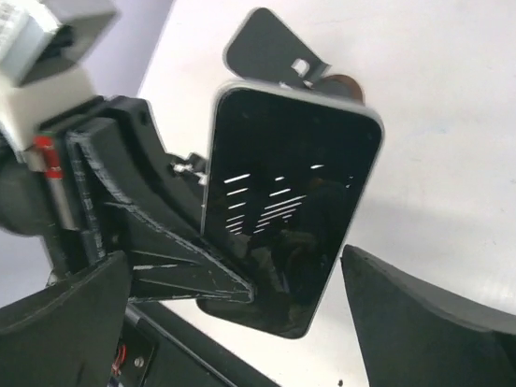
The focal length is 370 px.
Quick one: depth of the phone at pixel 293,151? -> The camera is 0.157m from the phone at pixel 293,151.
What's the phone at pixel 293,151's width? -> My estimate is 0.069m.
